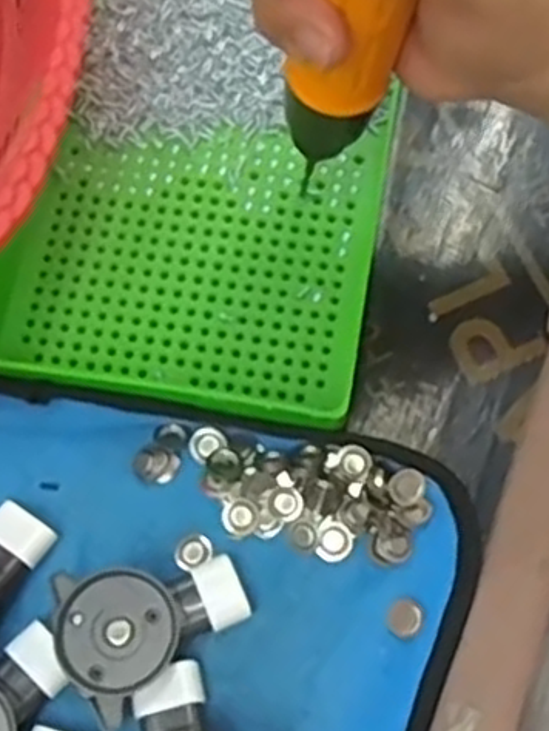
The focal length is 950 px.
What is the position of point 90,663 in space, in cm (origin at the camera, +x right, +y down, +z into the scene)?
(-6.3, 10.4, 33.3)

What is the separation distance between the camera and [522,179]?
1.313ft

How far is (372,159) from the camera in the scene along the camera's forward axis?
1.300 feet

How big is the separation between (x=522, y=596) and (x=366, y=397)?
0.315ft

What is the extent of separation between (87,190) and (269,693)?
21.4 cm

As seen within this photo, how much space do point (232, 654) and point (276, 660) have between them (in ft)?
0.055

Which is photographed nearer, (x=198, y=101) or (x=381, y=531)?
(x=381, y=531)

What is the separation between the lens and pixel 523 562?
0.350 m

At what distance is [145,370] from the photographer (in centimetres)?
37.7

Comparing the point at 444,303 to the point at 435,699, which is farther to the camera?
the point at 444,303

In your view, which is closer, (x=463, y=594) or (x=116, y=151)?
(x=463, y=594)

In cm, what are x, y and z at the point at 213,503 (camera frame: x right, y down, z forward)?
(-2.3, 5.4, 37.0)

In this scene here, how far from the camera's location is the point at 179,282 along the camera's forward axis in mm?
388

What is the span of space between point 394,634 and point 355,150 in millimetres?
196

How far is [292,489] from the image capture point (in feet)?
1.193

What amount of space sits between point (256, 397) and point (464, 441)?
3.29 inches

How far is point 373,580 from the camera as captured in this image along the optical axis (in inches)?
13.91

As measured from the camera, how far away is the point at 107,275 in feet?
1.286

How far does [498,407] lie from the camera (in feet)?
1.230

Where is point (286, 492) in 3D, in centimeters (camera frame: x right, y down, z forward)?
(0.5, 4.9, 36.5)

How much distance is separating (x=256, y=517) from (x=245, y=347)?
0.067 metres
